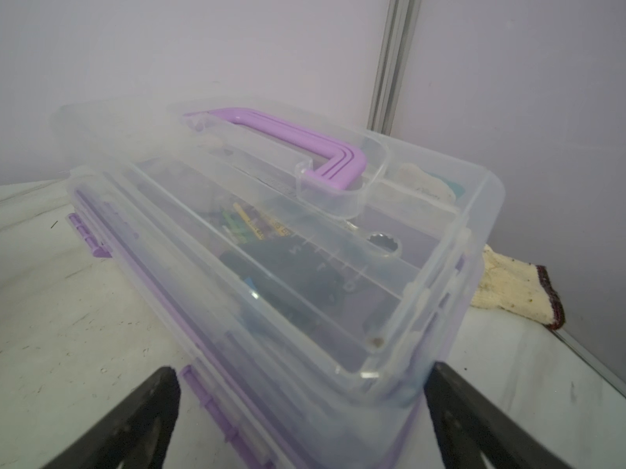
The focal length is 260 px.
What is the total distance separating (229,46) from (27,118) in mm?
273

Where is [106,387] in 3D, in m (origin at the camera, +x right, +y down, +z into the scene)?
(-0.134, 0.092, 0.163)

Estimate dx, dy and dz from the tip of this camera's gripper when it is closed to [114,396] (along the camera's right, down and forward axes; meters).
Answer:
(-0.121, 0.046, 0.064)

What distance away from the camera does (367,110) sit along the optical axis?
512 mm

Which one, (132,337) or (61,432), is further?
(132,337)

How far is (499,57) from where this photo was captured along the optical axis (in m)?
0.315

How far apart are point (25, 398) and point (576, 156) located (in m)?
0.476

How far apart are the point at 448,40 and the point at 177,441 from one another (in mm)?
498

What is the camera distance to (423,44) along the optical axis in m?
0.408

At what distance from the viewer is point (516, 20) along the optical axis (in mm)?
294

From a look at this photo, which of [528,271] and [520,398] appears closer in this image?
[520,398]

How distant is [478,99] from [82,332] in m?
0.474

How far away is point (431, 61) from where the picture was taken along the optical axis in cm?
39.8

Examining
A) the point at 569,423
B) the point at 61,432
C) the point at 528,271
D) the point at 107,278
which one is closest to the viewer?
the point at 61,432

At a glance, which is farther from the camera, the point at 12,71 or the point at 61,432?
the point at 12,71

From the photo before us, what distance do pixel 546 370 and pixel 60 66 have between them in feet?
1.849

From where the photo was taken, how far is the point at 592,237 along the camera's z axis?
267 millimetres

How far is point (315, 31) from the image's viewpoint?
0.408 m

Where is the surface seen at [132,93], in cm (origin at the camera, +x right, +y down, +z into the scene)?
(-24.7, -17.9, 34.3)

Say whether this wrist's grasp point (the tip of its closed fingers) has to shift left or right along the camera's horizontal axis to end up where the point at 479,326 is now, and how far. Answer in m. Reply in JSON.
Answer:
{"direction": "right", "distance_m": 0.141}

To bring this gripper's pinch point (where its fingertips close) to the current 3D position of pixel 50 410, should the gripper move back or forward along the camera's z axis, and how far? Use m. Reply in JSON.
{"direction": "forward", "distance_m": 0.055}

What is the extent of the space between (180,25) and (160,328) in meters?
0.354

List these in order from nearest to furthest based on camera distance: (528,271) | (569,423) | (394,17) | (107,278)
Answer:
(569,423) → (107,278) → (528,271) → (394,17)

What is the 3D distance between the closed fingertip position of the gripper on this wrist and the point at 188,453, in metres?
0.104

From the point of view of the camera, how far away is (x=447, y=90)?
383mm

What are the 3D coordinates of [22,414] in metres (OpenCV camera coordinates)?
(-0.173, 0.100, 0.147)

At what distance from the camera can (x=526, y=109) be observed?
0.300 meters
